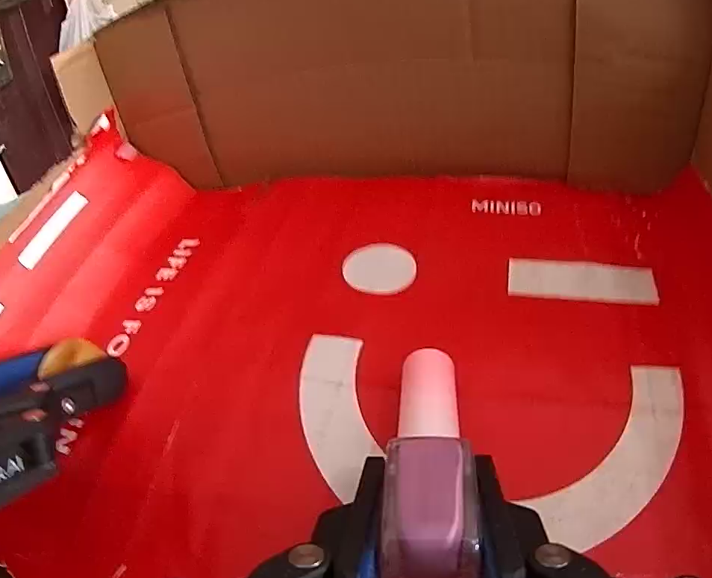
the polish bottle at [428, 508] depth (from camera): 83 mm.
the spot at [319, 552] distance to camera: 72 mm.
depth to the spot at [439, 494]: 85 mm.
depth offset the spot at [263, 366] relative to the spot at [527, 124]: -39 mm.
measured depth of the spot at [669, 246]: 177 mm.
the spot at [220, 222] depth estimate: 261 mm.
